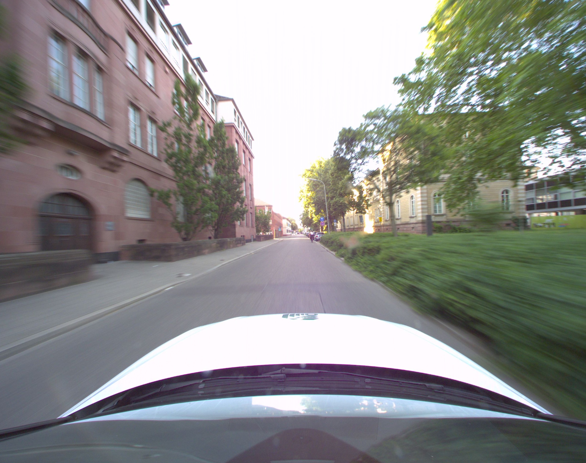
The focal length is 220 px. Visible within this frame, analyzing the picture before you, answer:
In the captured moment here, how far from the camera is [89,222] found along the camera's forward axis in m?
10.6

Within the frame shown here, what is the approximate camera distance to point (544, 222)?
32.2 meters

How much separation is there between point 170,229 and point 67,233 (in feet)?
22.6

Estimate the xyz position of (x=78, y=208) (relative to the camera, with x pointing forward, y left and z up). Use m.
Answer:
(11.07, 11.06, 1.08)

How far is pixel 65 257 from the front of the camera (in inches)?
253

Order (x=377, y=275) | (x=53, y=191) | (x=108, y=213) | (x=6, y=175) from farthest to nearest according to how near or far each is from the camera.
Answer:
(x=108, y=213) → (x=53, y=191) → (x=6, y=175) → (x=377, y=275)

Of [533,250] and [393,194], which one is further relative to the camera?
[393,194]

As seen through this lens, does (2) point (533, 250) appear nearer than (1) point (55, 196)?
Yes

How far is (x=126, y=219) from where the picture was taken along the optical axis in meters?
12.4

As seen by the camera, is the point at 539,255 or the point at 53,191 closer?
the point at 539,255

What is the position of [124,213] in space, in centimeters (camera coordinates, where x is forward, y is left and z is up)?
(1226, 969, 93)

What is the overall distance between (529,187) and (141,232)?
2341 inches

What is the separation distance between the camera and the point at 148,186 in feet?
47.1

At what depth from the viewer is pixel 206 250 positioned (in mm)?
15823

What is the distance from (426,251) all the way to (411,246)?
111 cm

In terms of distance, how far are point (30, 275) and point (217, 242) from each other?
12.5m

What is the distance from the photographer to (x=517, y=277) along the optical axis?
2.58 metres

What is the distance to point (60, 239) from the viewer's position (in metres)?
9.33

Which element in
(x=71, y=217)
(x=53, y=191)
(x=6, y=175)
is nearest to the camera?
(x=6, y=175)

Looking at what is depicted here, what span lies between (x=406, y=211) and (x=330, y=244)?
24.8 meters

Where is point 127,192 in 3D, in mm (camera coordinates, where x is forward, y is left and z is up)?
(12924, 9993, 2161)

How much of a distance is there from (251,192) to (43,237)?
2896 cm

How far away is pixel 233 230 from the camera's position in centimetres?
2639
